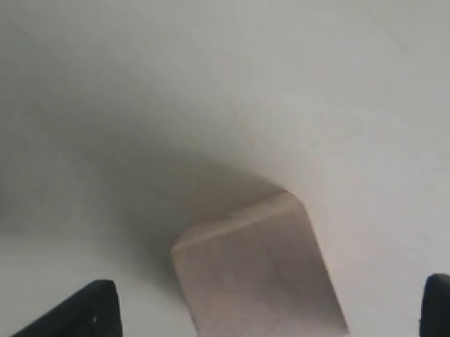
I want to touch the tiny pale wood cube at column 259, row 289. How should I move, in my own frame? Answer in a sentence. Your fingertips get to the tiny pale wood cube at column 259, row 289 if you move the hand 3 millimetres to the left, 8 millimetres up and 1 millimetre back.
